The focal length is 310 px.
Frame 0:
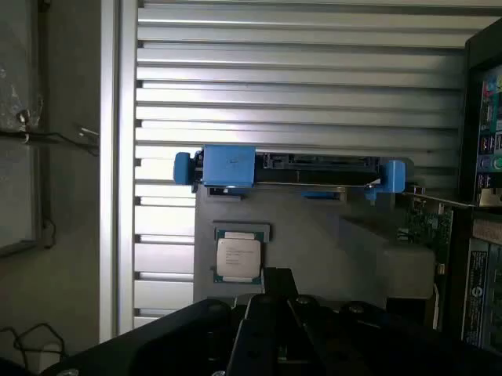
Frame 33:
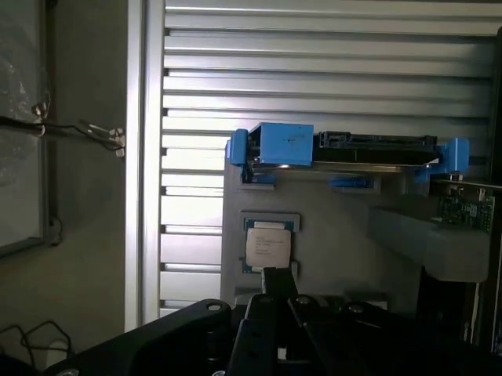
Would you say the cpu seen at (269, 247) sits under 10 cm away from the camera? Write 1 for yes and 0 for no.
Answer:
0
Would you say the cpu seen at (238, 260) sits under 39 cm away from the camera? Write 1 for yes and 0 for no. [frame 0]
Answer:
1
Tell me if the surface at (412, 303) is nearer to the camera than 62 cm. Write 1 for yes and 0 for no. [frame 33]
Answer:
1
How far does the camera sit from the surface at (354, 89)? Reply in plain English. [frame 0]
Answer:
30.9 cm from the camera.
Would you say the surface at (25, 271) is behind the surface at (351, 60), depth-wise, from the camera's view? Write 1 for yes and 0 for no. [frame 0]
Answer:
1
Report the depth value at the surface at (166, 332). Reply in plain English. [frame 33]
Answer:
Around 8.8 cm.
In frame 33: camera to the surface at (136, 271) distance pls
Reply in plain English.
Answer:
Its depth is about 31.8 cm.
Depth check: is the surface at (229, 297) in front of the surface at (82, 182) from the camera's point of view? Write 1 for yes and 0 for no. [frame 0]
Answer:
1
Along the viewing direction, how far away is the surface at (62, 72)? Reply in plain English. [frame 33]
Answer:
Roughly 109.3 cm from the viewpoint.
